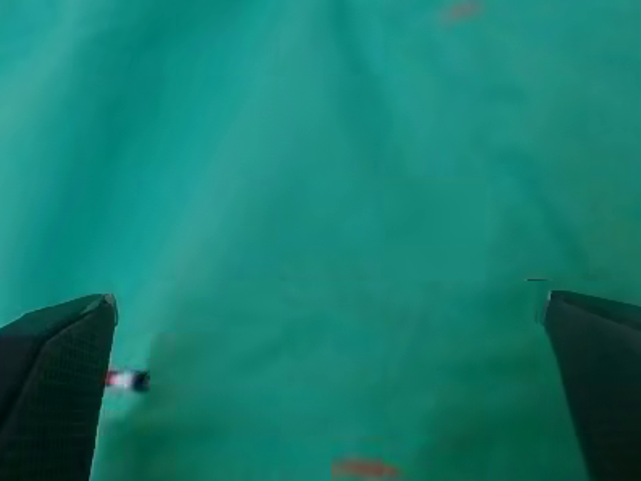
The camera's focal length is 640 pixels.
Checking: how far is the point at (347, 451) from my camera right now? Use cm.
9.8
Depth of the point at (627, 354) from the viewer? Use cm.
8.0
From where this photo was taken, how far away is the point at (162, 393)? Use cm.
10.5
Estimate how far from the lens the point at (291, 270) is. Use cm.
11.1
